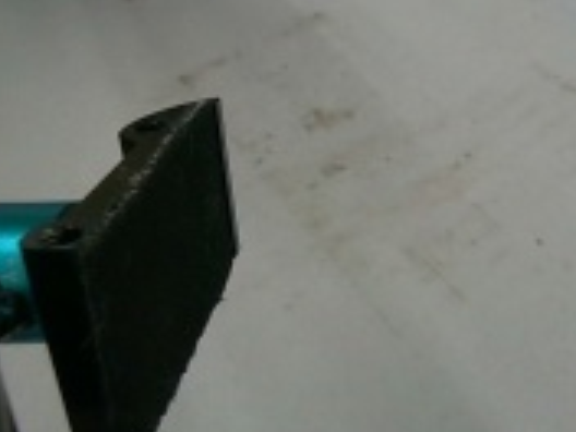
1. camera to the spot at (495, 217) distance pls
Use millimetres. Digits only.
230
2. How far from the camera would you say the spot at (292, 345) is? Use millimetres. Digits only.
219
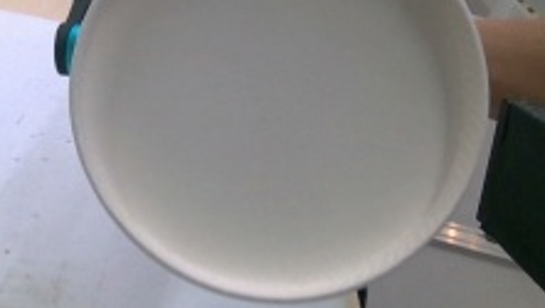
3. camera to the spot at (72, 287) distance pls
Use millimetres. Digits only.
285
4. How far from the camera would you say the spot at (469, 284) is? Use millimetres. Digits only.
1393
